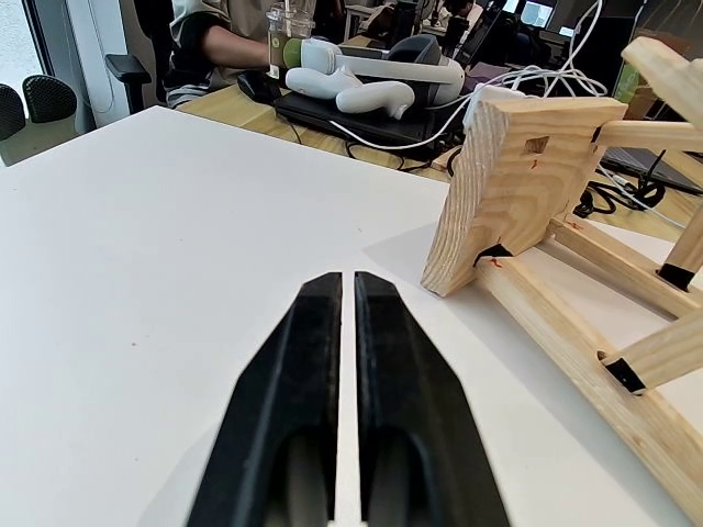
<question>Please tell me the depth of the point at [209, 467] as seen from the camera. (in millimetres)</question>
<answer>51 mm.</answer>
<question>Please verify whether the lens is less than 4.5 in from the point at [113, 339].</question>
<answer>No.</answer>
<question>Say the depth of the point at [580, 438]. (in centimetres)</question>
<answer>19.2 cm.</answer>
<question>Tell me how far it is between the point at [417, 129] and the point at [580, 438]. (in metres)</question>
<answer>0.488 m.</answer>
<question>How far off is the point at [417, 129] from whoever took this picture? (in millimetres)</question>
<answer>550 mm.</answer>
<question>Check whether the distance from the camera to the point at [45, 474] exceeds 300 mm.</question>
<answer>No.</answer>
